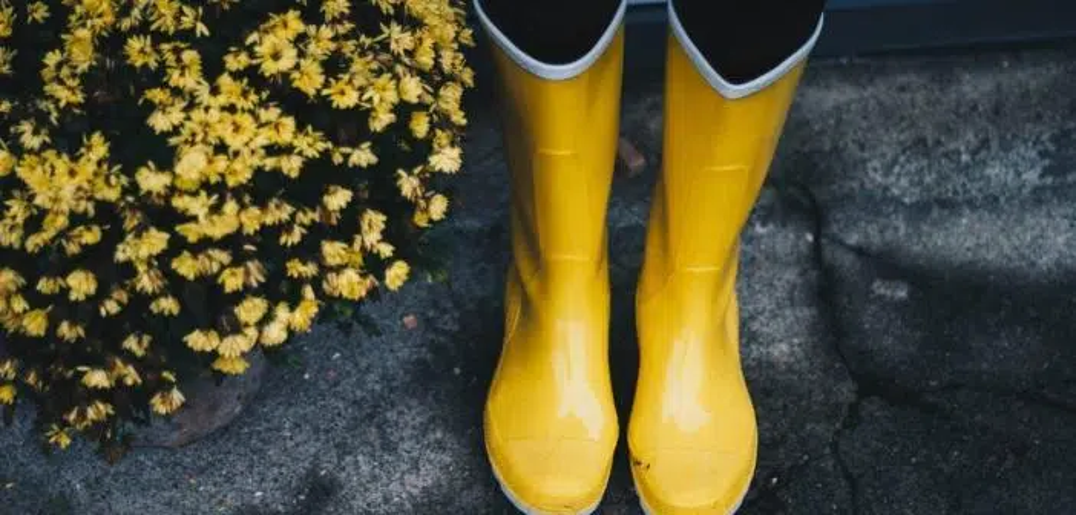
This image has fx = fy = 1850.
distance camera the boot shaft seen at [561, 161]
(Unit: m) Roughly is fine.
1.5 metres.
distance camera the spot at pixel [112, 371]
(Unit: m) Roughly is fine.
1.4 metres.
distance camera the spot at pixel [443, 160]
(Unit: m) Roughly is fine.
1.4 metres.
distance camera the spot at pixel [949, 32]
(Unit: m) Roughly is fine.
2.0 metres.
distance camera the spot at pixel [1047, 285]
(Unit: m) Roughly is fine.
1.8 metres.
Can you estimate how far the boot shaft seen at [561, 161] is from the spot at pixel [112, 371], in m? Roughly is fine.
0.4 metres.
